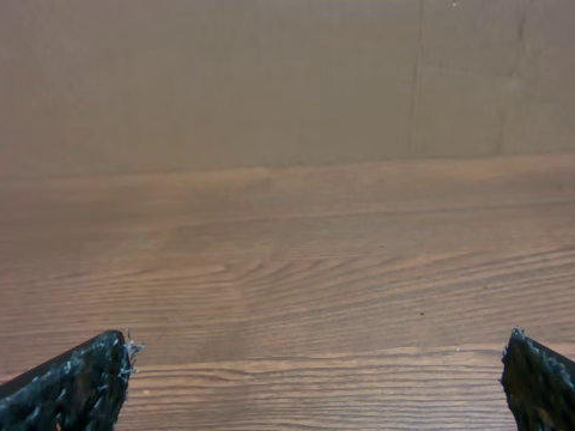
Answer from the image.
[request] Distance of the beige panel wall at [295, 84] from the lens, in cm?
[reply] 56.8 centimeters
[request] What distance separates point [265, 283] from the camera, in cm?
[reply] 38.0 centimeters
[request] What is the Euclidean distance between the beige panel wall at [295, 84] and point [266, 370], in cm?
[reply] 41.3 centimeters
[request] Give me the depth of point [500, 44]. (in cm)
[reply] 52.7 centimeters
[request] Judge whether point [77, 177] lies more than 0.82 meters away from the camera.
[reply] nope
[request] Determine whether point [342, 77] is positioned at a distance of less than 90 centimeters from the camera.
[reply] yep
